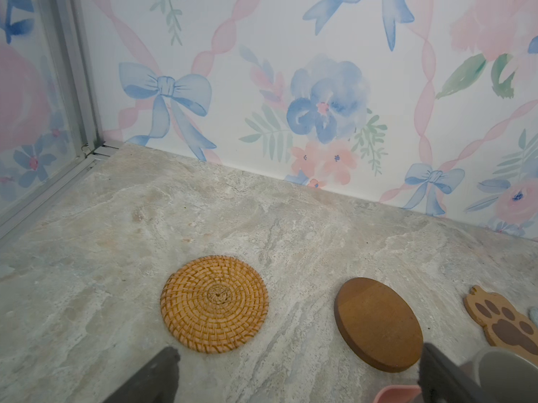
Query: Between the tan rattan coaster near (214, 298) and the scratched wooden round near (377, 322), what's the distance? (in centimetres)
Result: 18.7
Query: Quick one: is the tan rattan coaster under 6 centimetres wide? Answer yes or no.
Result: no
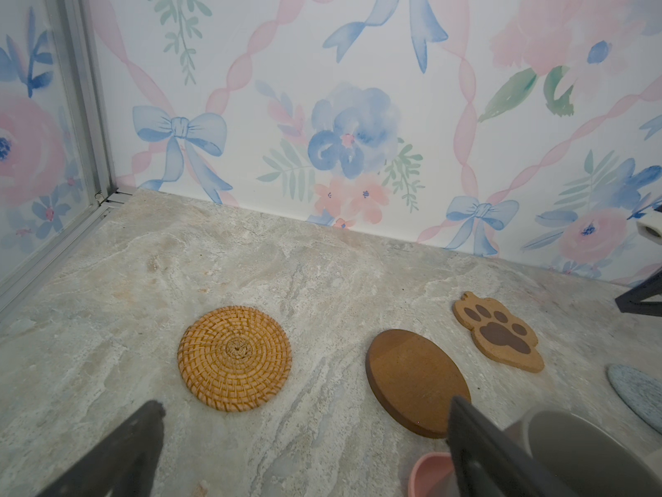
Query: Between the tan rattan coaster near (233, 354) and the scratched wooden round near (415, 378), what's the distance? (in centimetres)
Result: 18.6
